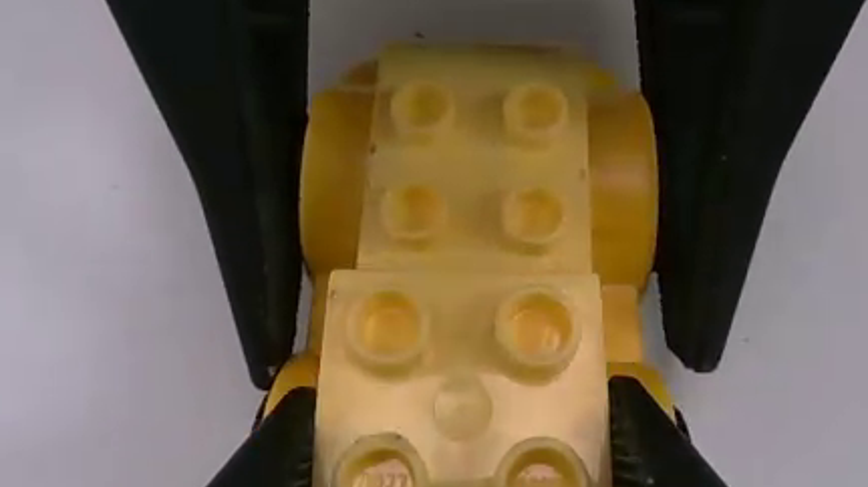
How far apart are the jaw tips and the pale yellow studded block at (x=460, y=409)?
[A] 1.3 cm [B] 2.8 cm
A

